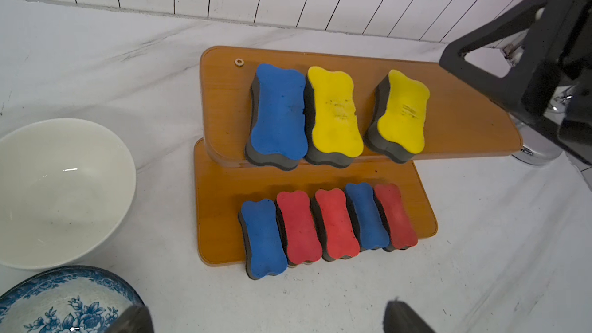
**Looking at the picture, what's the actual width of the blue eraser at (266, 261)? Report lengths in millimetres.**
The width of the blue eraser at (266, 261) is 35 millimetres.

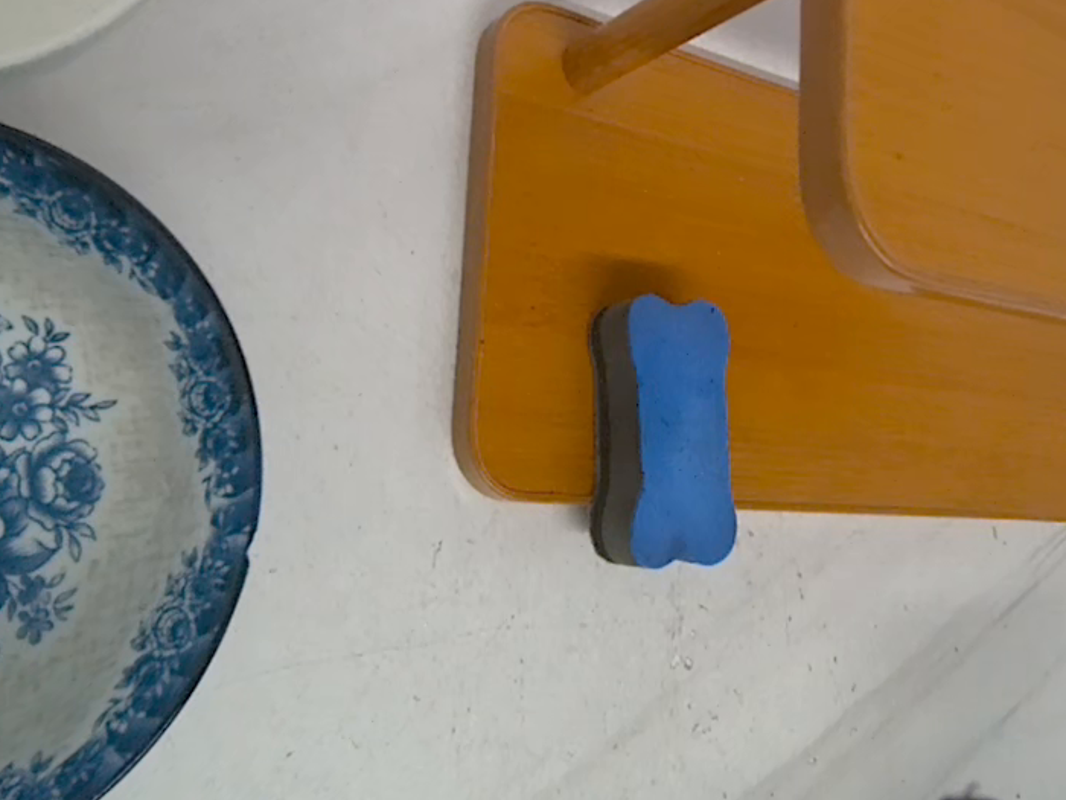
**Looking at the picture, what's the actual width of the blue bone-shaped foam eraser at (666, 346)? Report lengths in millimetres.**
The width of the blue bone-shaped foam eraser at (666, 346) is 36 millimetres.

